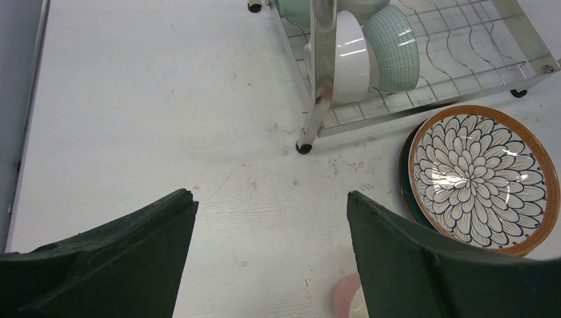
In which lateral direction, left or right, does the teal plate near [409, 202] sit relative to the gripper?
right
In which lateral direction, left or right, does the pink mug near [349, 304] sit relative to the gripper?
right
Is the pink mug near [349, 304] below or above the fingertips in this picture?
below
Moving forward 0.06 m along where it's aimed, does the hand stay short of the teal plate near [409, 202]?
yes
